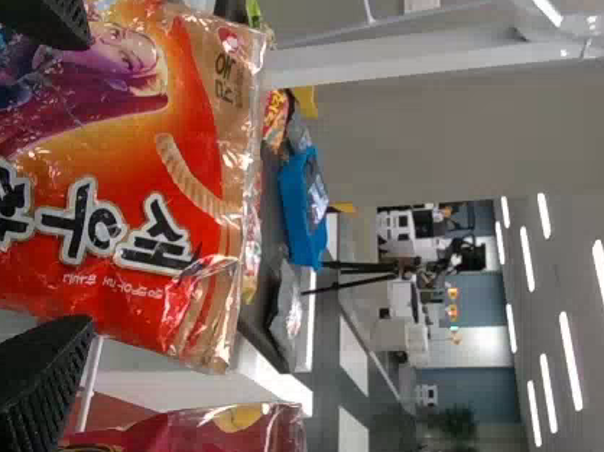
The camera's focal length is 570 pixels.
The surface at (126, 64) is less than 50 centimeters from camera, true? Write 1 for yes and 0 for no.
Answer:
1
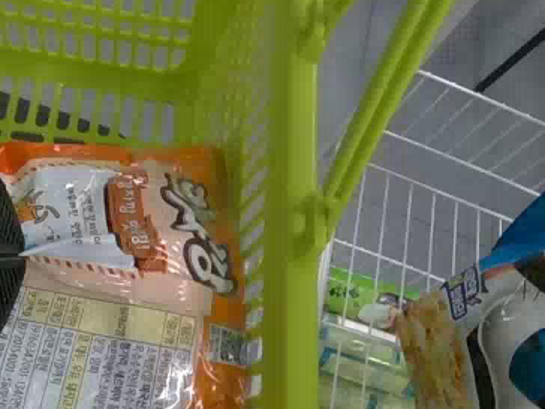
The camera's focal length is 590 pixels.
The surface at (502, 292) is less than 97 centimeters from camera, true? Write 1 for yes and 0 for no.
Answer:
1
